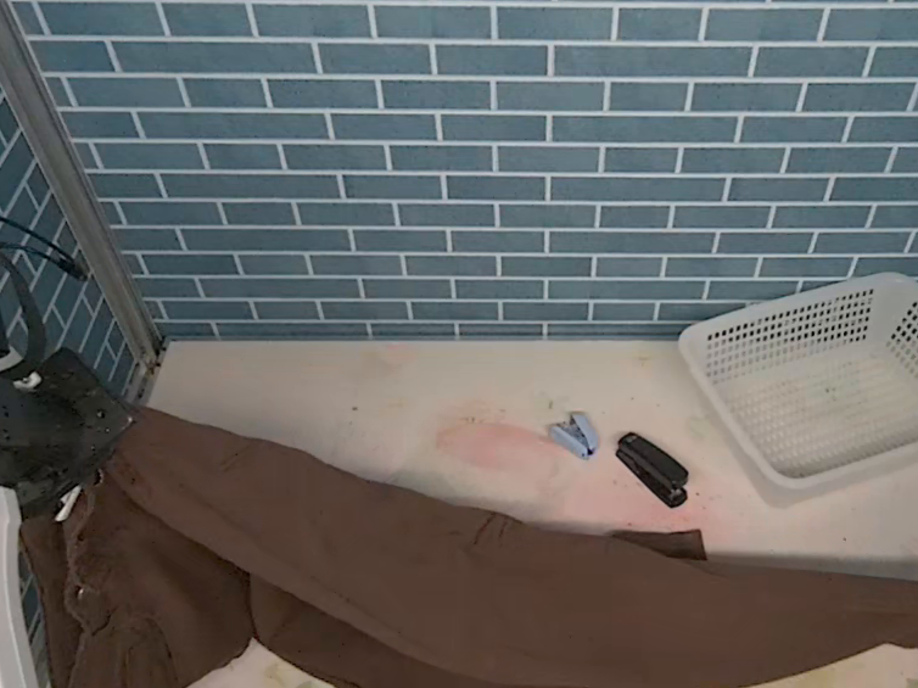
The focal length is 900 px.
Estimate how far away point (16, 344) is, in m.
0.964
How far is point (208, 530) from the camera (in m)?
0.692
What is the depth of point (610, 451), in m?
1.119
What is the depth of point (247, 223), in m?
1.113
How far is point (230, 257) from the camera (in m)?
1.167
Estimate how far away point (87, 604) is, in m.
0.715
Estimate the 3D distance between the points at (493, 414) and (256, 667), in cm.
41.7
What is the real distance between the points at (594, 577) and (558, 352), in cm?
36.8
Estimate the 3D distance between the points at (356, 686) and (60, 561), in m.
0.330
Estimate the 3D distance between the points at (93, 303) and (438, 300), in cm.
44.3
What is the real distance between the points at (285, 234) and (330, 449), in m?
0.278
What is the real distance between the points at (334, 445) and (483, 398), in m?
0.198
